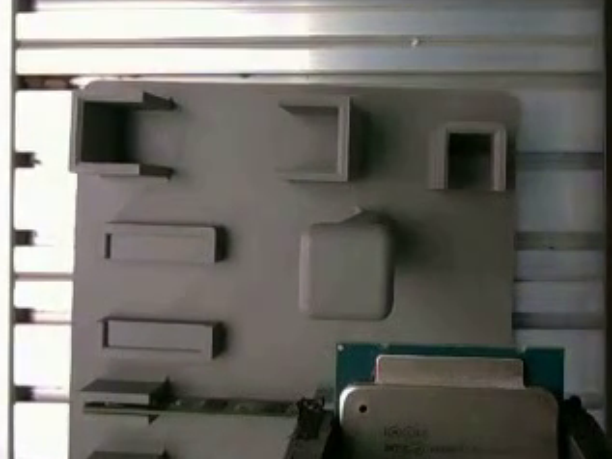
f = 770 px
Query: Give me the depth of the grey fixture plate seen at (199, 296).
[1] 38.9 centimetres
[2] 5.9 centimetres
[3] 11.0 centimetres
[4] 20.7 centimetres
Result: 1
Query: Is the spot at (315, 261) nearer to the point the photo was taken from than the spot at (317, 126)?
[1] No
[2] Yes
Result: 2
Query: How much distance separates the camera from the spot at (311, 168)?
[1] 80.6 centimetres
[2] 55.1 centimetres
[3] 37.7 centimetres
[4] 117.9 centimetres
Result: 3
